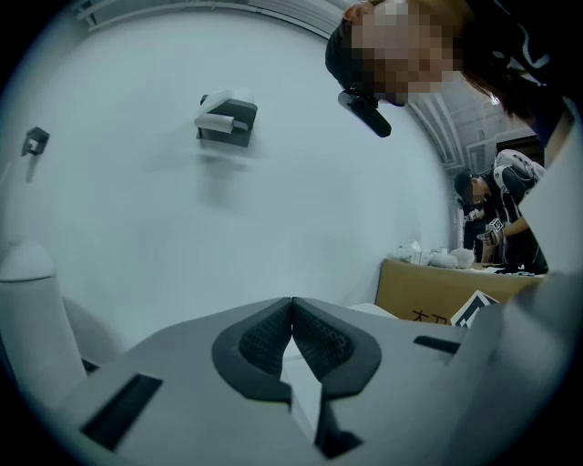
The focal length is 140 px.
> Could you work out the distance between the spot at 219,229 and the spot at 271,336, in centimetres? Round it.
40 centimetres
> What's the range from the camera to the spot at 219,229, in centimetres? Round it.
40 centimetres
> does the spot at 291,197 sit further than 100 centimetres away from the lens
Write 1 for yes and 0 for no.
0
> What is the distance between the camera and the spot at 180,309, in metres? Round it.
0.35 metres
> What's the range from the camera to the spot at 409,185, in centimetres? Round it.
78 centimetres
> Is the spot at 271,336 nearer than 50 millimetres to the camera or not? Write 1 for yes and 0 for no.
0
